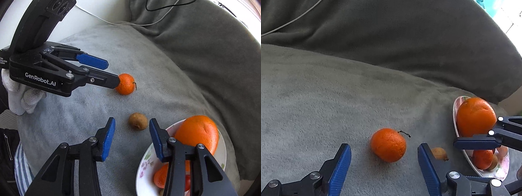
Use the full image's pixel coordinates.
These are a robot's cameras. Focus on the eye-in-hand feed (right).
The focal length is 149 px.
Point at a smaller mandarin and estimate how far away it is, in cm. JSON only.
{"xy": [483, 158], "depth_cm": 17.9}
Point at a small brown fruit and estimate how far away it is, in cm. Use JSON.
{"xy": [438, 153], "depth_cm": 16.4}
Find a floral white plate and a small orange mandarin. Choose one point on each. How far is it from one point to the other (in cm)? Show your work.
Floral white plate: pixel (503, 171), depth ≈ 18.9 cm
Small orange mandarin: pixel (388, 145), depth ≈ 13.7 cm
Offset in the image plane ≈ 22.8 cm
Depth offset = 18.9 - 13.7 = 5.2 cm
Distance = sqrt(offset in the image plane^2 + depth offset^2) = sqrt(22.8^2 + 5.2^2) = 23.4 cm
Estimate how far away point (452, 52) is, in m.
0.278
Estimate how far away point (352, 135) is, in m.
0.157
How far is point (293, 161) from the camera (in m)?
0.114
